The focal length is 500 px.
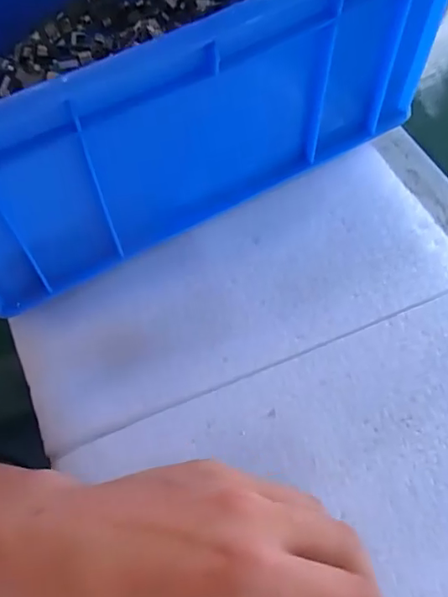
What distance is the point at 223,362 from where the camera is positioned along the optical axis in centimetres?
28.7

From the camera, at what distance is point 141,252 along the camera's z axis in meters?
0.33

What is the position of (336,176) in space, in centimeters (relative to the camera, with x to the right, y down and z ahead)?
(7.7, -7.9, 36.6)

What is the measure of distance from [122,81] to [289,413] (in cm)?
18.3

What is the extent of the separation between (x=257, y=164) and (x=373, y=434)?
18.6cm

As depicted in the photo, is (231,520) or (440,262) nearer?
(231,520)

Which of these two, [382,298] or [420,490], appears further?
[382,298]

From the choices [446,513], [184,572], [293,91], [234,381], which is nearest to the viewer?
[184,572]

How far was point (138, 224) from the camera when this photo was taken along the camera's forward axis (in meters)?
0.32

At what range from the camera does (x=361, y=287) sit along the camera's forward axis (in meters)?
0.31

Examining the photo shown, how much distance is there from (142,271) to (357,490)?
0.617ft

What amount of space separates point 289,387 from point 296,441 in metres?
0.03

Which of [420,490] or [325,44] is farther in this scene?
[325,44]

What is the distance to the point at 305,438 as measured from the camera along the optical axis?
260 mm

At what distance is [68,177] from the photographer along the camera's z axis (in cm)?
26.7

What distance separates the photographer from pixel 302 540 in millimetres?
166

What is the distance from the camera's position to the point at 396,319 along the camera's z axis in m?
0.30

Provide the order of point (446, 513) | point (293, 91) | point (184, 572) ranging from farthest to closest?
1. point (293, 91)
2. point (446, 513)
3. point (184, 572)

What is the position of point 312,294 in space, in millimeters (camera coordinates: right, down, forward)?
(54, 2, 311)

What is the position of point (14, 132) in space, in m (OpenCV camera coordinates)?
(-0.094, -0.071, 0.235)

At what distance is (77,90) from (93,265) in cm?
11.2

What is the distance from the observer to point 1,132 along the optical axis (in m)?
0.23

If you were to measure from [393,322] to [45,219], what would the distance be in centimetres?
20.6
